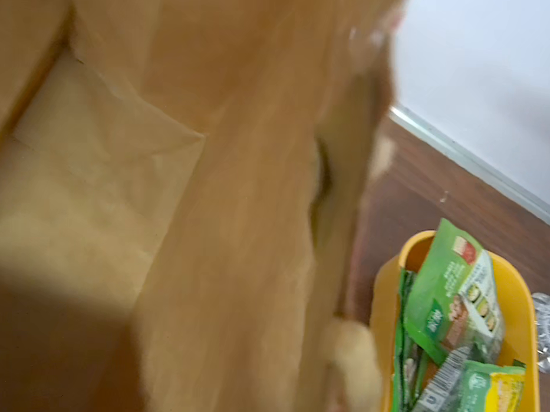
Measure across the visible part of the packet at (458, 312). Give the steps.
Real span ~ 12.6 cm
Edge pixels: (436, 363), (486, 251)
Apparent span = sqrt((486 - 436)**2 + (363 - 251)**2) = 123 px
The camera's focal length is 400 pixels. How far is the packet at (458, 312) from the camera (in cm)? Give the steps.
Depth = focal length * real span / apparent span = 400 * 12.6 / 123 = 41.0 cm
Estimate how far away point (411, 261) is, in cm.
40.4
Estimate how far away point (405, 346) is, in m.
0.37
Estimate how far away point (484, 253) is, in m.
0.42
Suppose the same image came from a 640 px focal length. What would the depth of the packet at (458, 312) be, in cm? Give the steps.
Depth = focal length * real span / apparent span = 640 * 12.6 / 123 = 65.6 cm
